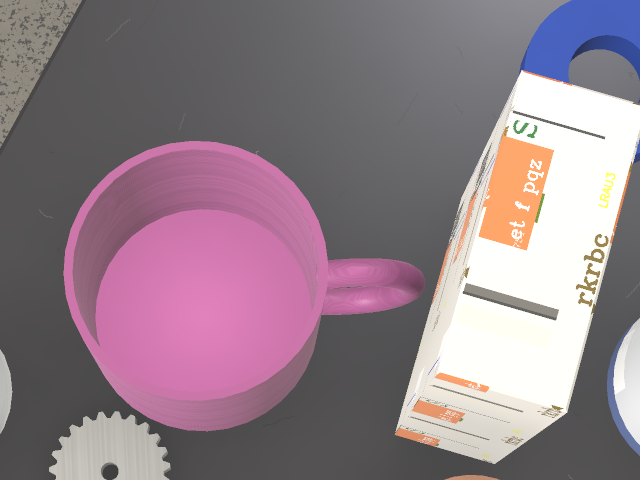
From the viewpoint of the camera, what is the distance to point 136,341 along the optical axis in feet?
2.47

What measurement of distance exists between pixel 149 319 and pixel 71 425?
51 millimetres

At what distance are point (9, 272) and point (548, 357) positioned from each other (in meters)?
0.26

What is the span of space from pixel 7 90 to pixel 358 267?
0.79 metres

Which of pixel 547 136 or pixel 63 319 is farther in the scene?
pixel 63 319

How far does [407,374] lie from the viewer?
0.76 meters

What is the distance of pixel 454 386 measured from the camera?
0.59 m

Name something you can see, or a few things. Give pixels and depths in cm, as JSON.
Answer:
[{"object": "mug", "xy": [210, 283], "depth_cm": 75.9}]

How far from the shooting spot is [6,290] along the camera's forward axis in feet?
2.49

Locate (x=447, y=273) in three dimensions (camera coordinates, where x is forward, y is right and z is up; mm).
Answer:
(702, 46, -12)

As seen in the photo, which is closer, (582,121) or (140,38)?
(582,121)

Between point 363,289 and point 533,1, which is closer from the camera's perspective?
point 363,289

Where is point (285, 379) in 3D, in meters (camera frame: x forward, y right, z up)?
(0.697, -0.012, -0.049)

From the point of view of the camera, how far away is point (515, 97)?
0.59 meters

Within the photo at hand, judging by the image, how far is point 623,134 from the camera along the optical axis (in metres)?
0.59

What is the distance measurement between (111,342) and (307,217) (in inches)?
4.89

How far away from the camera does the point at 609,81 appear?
0.79m

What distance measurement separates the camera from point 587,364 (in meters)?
0.76
